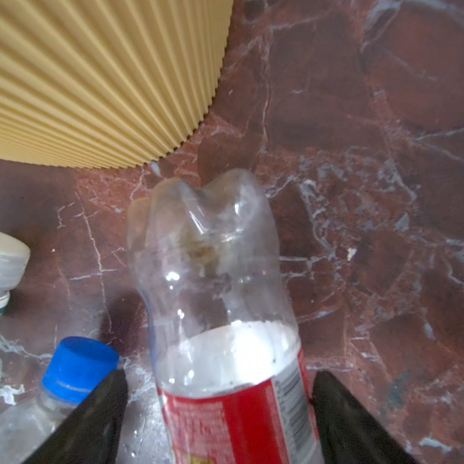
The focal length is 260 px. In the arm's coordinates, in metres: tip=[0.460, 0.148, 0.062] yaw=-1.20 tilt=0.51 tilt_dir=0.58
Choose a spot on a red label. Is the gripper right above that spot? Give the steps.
Red label: at (255, 426)
Where the gripper would land: (213, 383)
Gap right in the picture ≈ 0.015 m
Gap up in the picture ≈ -0.004 m
Picture right, in the arm's axes = (cos(yaw), sin(yaw)) = (cos(-1.20), sin(-1.20)) = (0.362, -0.932)
Picture up, in the arm's axes = (-sin(yaw), cos(yaw)) = (0.932, 0.362)
Move = gap right × picture right + gap up × picture up = 0.015 × (0.362, -0.932) + (-0.004) × (0.932, 0.362) = (0.002, -0.015) m
New position = tip + move = (0.460, 0.148) + (0.002, -0.015) = (0.462, 0.133) m
Distance to move = √(0.002² + (-0.015)²) = 0.015 m
Lined up (within 0.02 m)? 0.015 < 0.02, so yes
